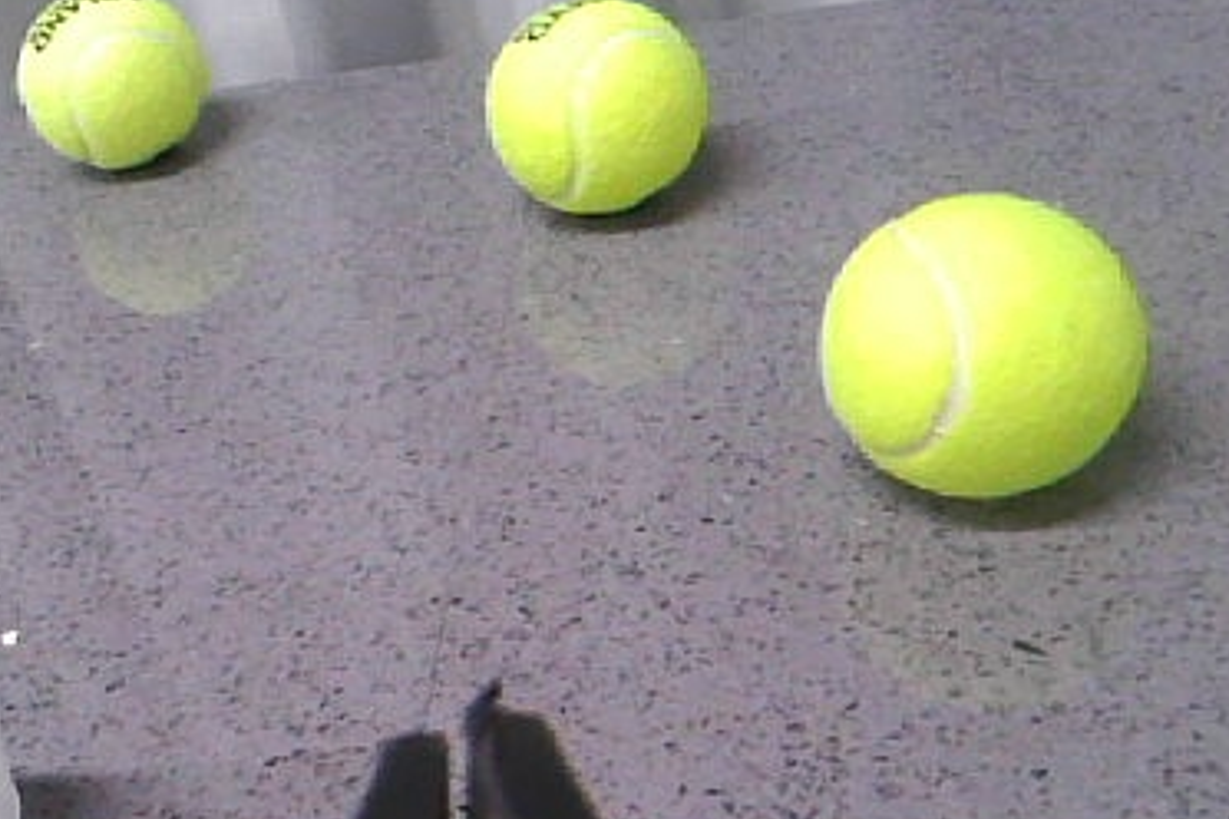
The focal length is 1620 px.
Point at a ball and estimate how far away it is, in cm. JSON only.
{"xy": [982, 348], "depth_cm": 33.3}
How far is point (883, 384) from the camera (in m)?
0.35
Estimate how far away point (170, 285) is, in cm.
53.4
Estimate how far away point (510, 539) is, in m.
0.39
